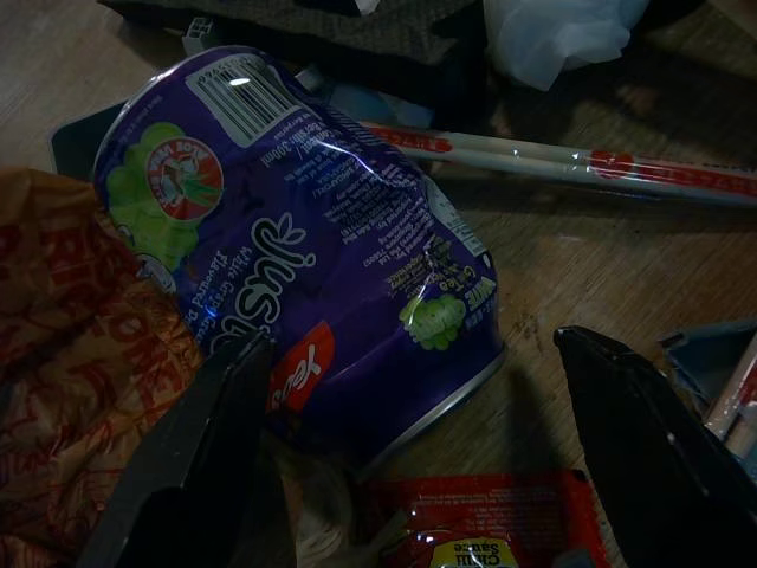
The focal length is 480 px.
**Question:** What's the minimum gripper opening that fits around the purple can? Measure in meters.
**Answer:** 0.066 m.

**Question:** how long is the purple can actually, not in the image
Measure in meters.
**Answer:** 0.105 m.

**Question:** Give me the depth of the purple can. Measure in meters.
**Answer:** 0.109 m.

